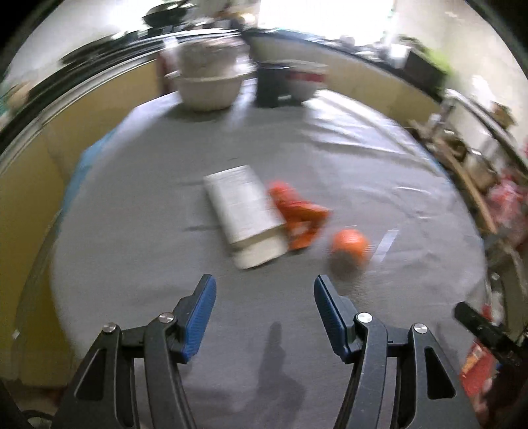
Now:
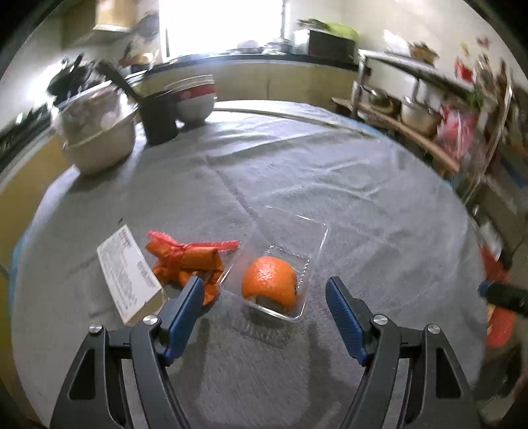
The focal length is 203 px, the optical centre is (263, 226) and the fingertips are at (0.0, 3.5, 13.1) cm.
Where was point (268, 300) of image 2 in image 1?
[350, 258]
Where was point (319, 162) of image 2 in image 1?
[392, 178]
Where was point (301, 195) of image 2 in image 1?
[375, 197]
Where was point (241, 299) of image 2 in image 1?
[326, 253]
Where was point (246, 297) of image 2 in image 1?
[333, 251]
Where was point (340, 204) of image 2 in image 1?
[399, 216]
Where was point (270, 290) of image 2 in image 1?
[356, 252]
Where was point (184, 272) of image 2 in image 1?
[294, 220]
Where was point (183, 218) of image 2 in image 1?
[292, 179]
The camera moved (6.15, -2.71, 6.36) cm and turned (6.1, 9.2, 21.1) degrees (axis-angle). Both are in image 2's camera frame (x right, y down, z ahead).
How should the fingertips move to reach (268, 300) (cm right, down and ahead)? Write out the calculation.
In image 1: (350, 258)
Lens distortion: too large to triangulate
Depth ≈ 13.6 cm
Right of the camera ≈ 0.3 cm
Down from the camera ≈ 5.2 cm
Offset = (right, down, depth) - fingertips = (0.3, 5.2, 13.6) - (0.0, 3.5, 13.1) = (0.3, 1.7, 0.5) cm
Would the fingertips close on that exact spot? maybe
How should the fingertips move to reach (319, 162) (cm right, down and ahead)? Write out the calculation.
In image 1: (392, 178)
Lens distortion: too large to triangulate
Depth ≈ 29.9 cm
Right of the camera ≈ 8.8 cm
Down from the camera ≈ -10.0 cm
Offset = (right, down, depth) - fingertips = (8.8, -10.0, 29.9) - (0.0, 3.5, 13.1) = (8.8, -13.5, 16.8) cm
Would the fingertips close on that exact spot? no
